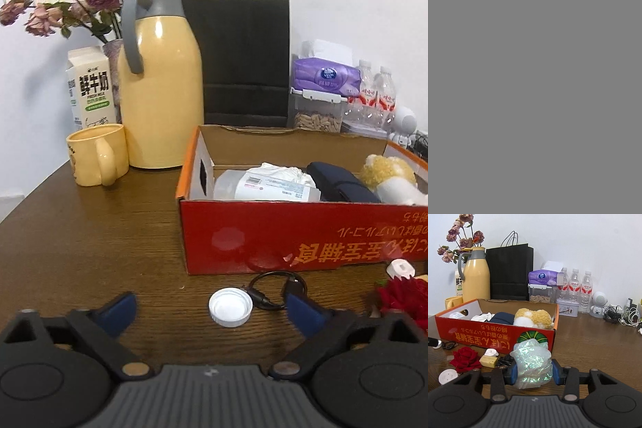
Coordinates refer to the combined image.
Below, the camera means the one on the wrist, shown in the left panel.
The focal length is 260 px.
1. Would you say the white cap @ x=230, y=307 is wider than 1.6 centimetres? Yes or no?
Yes.
